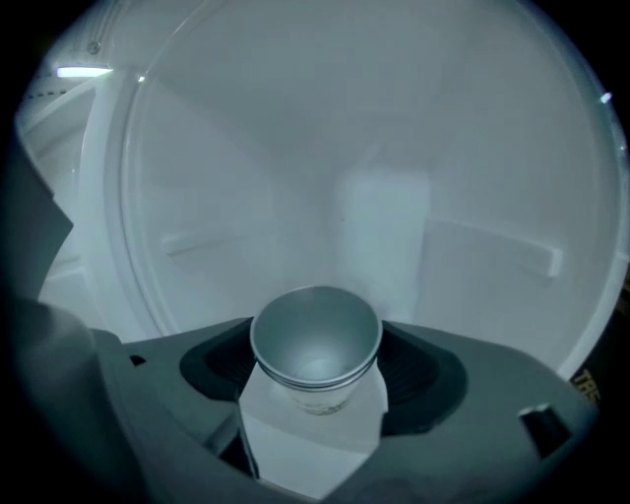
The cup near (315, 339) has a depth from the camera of 96mm.
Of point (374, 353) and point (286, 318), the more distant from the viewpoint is point (286, 318).
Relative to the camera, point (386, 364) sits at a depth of 64mm.
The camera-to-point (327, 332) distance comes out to 96mm.
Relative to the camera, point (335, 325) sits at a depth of 94mm.
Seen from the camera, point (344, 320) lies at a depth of 91mm.
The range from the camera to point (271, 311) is 86mm.
